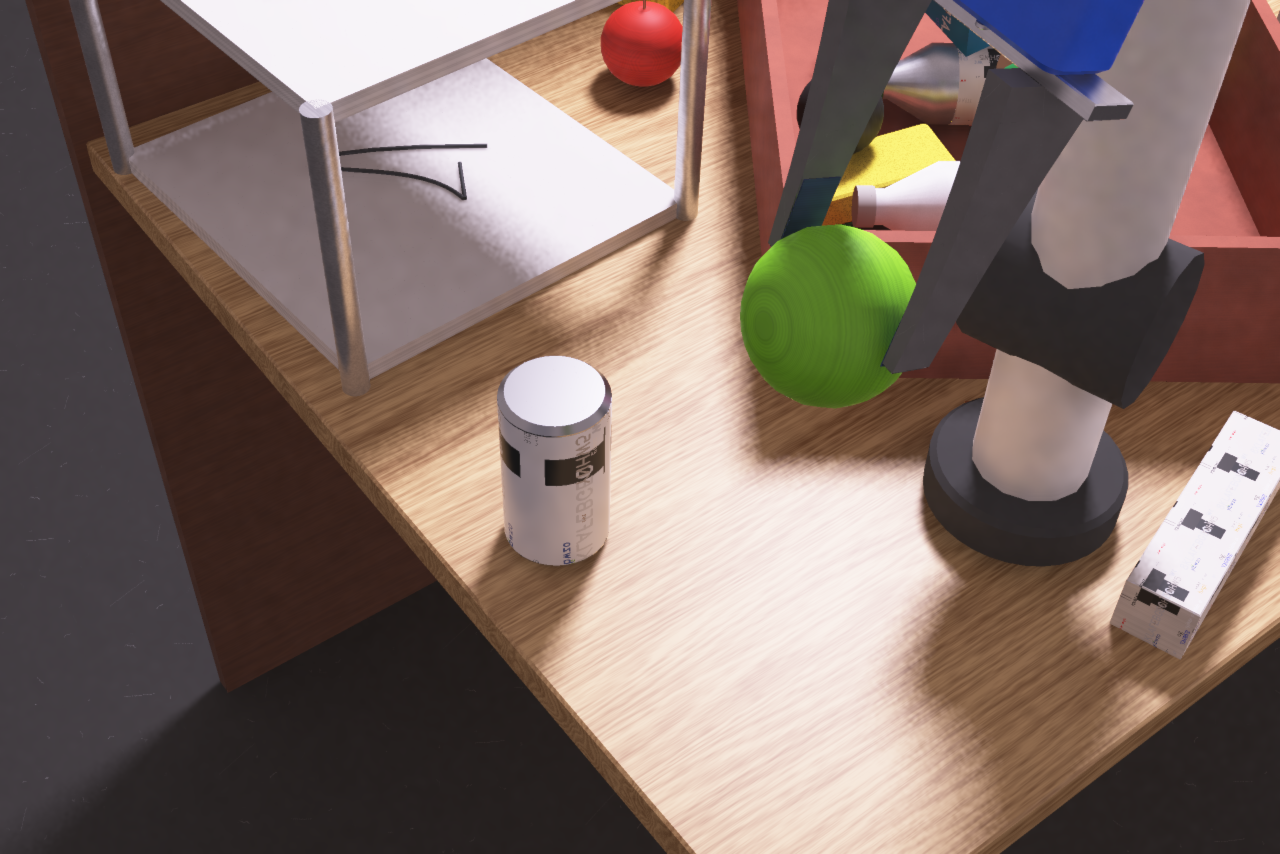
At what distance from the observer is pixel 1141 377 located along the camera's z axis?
871mm

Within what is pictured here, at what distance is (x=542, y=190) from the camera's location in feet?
3.925

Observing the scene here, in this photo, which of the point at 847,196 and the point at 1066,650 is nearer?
the point at 1066,650

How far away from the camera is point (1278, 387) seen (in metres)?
1.082

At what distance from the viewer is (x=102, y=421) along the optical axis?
2.085 m

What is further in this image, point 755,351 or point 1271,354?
point 1271,354

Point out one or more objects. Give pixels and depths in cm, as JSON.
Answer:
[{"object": "can", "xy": [555, 459], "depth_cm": 88.0}]

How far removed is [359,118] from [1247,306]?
27.30 inches

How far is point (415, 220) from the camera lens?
45.92 inches

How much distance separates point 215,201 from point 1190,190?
2.511 ft

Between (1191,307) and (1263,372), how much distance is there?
0.089 metres

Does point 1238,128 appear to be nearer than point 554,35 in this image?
Yes

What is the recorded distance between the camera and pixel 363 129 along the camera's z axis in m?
1.247

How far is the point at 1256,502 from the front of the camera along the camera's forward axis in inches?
37.29

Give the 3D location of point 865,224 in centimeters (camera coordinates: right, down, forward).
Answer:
(16.2, -14.6, 111.2)

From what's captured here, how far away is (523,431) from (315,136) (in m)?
0.214

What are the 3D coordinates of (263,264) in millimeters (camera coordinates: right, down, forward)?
(-274, -118, 1126)

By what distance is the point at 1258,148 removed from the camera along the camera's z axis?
1.203 meters
